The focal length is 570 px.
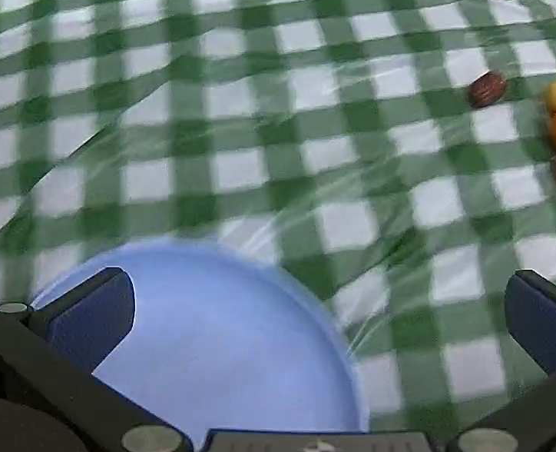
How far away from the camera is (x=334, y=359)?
0.953 ft

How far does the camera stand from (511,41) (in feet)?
1.360

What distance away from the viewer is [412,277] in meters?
0.329

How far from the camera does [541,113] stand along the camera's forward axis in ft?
1.265

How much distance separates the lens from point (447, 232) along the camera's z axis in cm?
34.3

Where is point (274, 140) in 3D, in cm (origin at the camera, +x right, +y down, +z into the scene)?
(-0.3, -5.8, 38.4)

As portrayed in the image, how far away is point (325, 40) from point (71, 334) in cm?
36.2

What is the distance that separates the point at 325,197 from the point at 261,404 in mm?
138

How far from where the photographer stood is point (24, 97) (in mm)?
401

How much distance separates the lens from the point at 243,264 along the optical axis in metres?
0.315

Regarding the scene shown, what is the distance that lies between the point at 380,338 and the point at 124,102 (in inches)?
9.48

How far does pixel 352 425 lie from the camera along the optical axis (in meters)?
0.274

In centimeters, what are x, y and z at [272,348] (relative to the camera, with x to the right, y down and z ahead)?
(-0.4, 6.7, 30.6)

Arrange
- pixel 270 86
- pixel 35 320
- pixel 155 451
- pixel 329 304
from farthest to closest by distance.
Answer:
pixel 270 86 → pixel 329 304 → pixel 35 320 → pixel 155 451

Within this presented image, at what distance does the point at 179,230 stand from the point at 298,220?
0.243ft

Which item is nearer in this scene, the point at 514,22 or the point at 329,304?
the point at 329,304

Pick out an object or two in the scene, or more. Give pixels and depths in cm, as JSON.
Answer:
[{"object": "blue plate", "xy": [233, 338], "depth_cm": 31.1}]

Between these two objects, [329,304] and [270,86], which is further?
[270,86]
